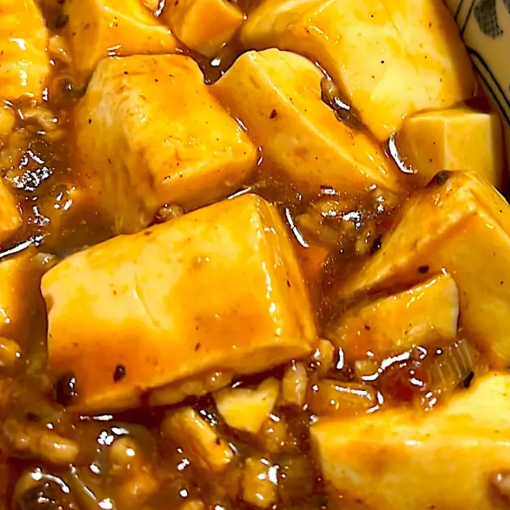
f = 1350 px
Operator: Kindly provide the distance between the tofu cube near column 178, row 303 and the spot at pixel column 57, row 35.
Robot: Around 4.8 cm
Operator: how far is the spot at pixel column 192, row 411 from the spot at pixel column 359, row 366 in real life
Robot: Around 2.0 cm
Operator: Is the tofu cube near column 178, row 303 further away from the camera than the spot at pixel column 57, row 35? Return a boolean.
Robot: False
